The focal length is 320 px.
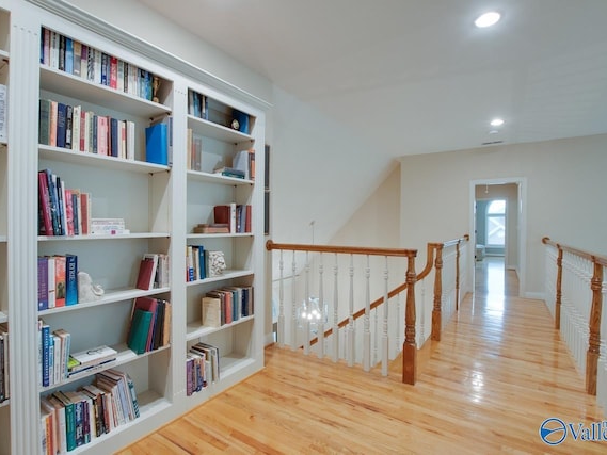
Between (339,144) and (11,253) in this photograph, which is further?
(339,144)

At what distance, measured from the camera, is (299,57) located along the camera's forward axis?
8.64 feet

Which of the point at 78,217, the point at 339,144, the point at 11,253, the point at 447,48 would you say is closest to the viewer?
the point at 11,253

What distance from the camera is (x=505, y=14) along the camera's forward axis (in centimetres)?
205

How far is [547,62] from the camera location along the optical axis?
2647 millimetres

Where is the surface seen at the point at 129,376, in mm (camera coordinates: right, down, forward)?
(-1074, 922, 1962)

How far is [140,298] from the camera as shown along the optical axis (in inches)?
78.0

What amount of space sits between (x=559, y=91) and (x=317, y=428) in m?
3.79

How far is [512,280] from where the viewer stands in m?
6.98

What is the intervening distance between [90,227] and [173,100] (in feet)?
2.92

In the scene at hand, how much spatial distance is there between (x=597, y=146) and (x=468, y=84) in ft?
10.9

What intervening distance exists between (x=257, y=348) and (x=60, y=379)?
141cm

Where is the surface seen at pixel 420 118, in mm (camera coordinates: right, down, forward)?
(1494, -1387, 4066)

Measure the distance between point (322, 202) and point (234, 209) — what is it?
11.0ft

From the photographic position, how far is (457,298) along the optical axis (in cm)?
455

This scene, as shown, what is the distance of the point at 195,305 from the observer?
2.40 metres

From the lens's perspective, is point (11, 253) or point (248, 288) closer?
point (11, 253)

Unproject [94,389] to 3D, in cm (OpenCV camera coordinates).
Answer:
(-113, 88, 172)

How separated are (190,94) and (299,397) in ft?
7.28

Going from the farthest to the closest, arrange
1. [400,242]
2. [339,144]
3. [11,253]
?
[400,242] → [339,144] → [11,253]

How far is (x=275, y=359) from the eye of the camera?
9.42 ft

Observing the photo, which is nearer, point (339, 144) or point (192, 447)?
point (192, 447)

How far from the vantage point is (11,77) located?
131cm
